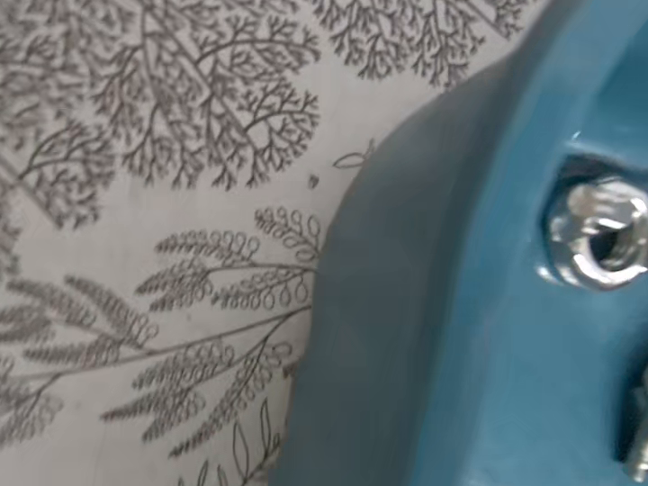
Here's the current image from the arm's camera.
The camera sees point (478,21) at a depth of 123 millimeters.
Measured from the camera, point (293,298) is 111 millimeters away.
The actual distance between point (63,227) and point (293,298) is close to 42 millimeters.
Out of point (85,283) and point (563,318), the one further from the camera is point (563,318).
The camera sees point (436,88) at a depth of 120 millimeters.
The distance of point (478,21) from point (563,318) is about 55 millimeters.
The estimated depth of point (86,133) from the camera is 97 millimeters.
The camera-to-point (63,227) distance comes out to 96 millimeters.
